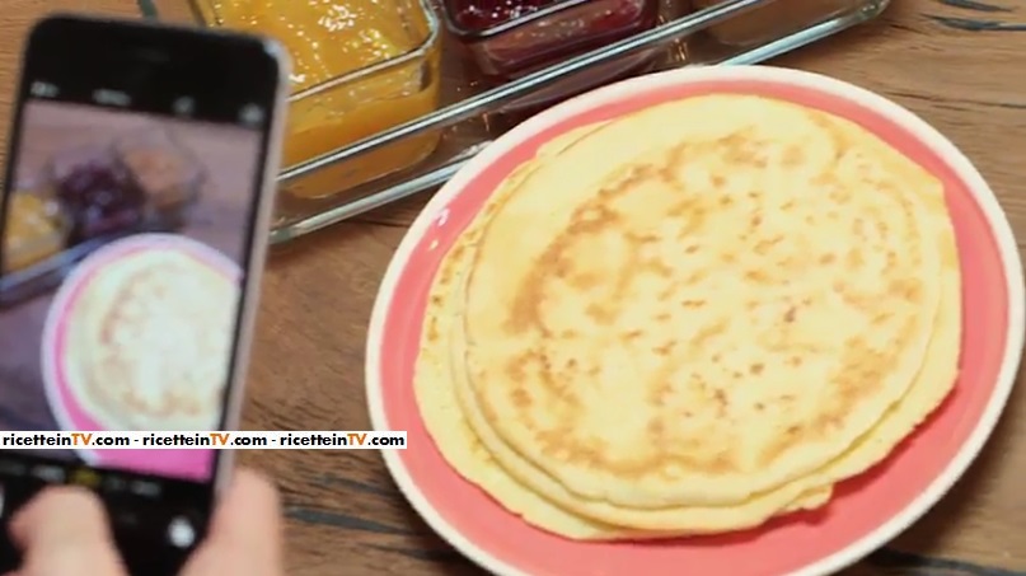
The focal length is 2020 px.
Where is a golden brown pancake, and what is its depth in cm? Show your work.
Position in the image: (656, 310)
Endpoints: (420, 406), (950, 238)
Apparent size = sqrt((950 - 420)^2 + (406 - 238)^2) = 556 px
Actual size: about 18.0 cm
Distance = focal length * actual size / apparent size = 2020 * 18.0 / 556 = 65.4 cm
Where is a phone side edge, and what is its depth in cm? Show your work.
Position in the image: (256, 267)
Endpoints: (214, 500), (286, 54)
Apparent size = sqrt((286 - 214)^2 + (500 - 54)^2) = 452 px
Actual size: about 13.3 cm
Distance = focal length * actual size / apparent size = 2020 * 13.3 / 452 = 59.4 cm
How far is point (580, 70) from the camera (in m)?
0.730
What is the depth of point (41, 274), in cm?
61.3
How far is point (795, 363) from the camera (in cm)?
63.9
